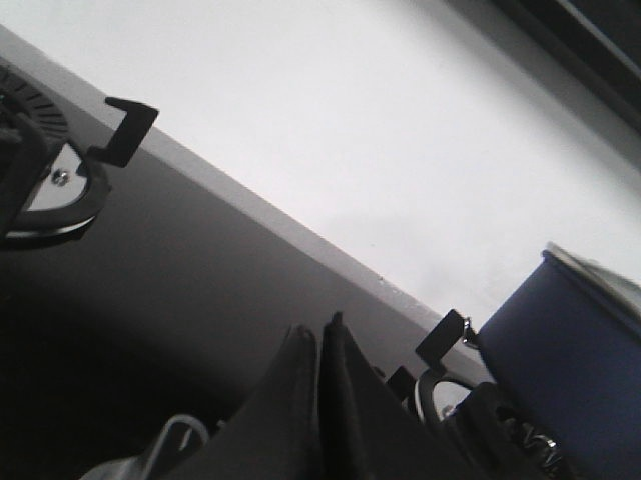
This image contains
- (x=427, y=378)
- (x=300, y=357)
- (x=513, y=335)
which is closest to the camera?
(x=300, y=357)

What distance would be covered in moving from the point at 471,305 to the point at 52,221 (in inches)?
20.46

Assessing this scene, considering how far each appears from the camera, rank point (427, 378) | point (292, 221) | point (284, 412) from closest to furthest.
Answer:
point (284, 412) → point (427, 378) → point (292, 221)

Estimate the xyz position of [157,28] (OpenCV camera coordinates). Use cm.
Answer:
(-16.4, -19.0, 49.6)

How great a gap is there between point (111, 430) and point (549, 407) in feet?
0.780

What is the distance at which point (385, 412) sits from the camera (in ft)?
0.231

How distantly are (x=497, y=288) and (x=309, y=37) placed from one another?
38.7 cm

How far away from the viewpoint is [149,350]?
0.238m

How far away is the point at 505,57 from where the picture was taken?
53.2cm

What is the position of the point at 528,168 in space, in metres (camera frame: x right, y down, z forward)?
(0.243, -0.058, 0.580)

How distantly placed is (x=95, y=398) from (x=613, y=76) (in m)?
0.513

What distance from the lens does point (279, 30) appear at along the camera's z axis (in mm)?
505

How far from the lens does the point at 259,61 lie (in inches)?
20.24

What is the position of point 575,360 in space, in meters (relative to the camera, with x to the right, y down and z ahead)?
(0.147, 0.083, 0.287)

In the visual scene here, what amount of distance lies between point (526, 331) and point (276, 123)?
33.6 cm

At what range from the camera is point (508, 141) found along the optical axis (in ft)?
1.857

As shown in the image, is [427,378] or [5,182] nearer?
[5,182]

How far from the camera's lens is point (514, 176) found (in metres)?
0.582

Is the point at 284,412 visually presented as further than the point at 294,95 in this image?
No

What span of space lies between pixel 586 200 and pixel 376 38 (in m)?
0.324

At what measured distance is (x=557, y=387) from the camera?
0.950 ft

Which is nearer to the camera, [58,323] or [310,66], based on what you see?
[58,323]

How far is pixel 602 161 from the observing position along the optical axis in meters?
0.584
